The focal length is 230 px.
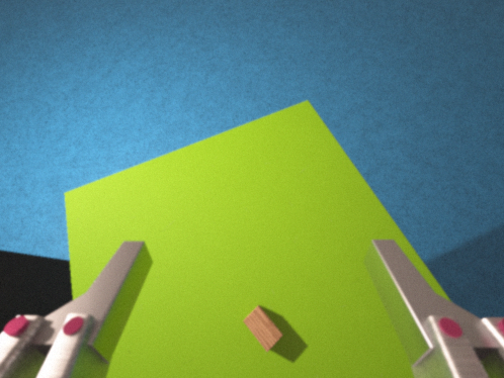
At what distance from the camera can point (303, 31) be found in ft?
5.287

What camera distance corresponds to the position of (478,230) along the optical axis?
1.006 m

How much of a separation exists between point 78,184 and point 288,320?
134.6 cm

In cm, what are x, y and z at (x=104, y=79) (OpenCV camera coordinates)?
(-99.2, -73.8, 154.5)

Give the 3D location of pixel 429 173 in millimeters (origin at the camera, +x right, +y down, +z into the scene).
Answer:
(862, -76, 1128)

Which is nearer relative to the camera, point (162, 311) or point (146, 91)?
point (162, 311)

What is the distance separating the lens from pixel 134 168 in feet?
1.480

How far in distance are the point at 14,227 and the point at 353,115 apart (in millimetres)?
1870

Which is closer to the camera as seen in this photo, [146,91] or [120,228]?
[120,228]

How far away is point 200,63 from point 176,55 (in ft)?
0.629

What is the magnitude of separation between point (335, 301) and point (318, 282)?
3.4 centimetres

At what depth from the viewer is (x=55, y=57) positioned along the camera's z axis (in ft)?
5.477

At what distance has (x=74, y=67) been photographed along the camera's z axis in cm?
161.1

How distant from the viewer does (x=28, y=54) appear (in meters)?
1.705

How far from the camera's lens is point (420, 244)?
999mm

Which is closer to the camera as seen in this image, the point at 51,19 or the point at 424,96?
the point at 424,96

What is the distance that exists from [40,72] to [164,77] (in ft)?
3.051

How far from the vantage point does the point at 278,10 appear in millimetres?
1728

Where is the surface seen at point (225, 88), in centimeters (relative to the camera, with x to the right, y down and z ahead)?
(-16.8, -62.9, 144.1)

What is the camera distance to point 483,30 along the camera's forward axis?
1.507 meters

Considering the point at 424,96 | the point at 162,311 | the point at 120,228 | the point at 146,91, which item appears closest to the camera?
the point at 162,311

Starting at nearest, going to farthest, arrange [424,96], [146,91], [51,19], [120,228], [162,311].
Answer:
1. [162,311]
2. [120,228]
3. [424,96]
4. [146,91]
5. [51,19]

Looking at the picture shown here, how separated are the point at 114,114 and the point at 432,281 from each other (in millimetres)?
1662
